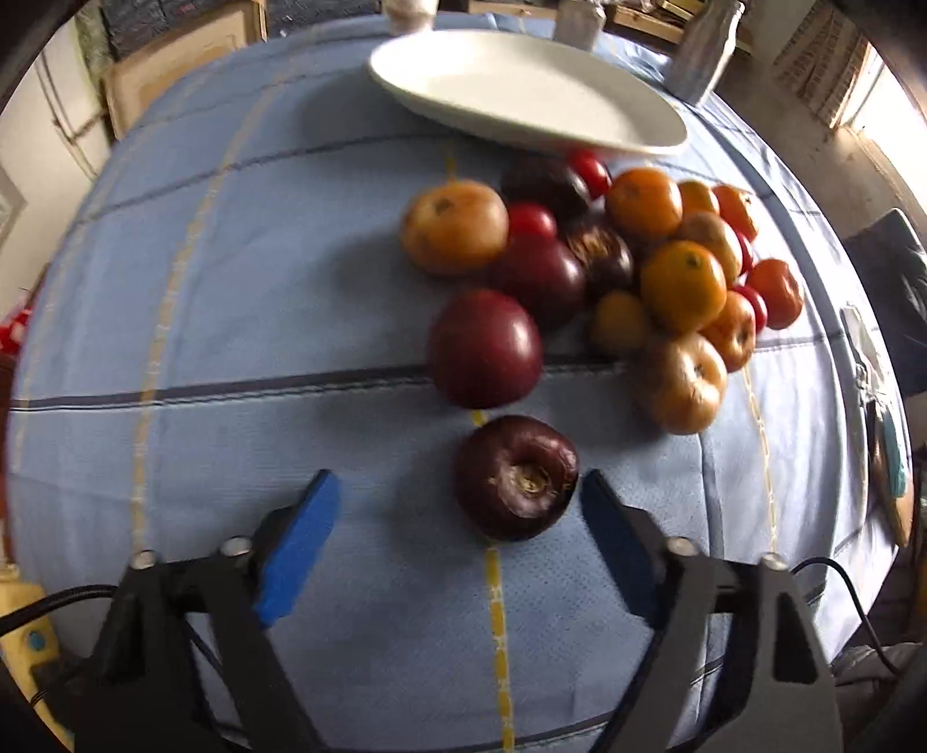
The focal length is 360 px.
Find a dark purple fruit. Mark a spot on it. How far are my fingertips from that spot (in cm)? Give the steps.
Where the fingertips would meet: at (458, 474), depth ≈ 13.1 cm
Dark purple fruit: at (516, 469), depth ≈ 11.1 cm
Forward = object depth - fingertip depth = 11.1 - 13.1 = -2.0 cm
Right of the fingertips ≈ 1.9 cm
Down from the fingertips ≈ -0.7 cm
Distance = √(forward² + right² + down²) = √((-2.0)² + 1.9² + (-0.7)²) = 2.8 cm
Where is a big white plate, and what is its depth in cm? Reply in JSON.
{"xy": [519, 90], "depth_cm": 22.1}
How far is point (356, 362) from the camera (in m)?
0.138
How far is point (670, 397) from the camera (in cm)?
11.8
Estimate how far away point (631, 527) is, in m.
0.077
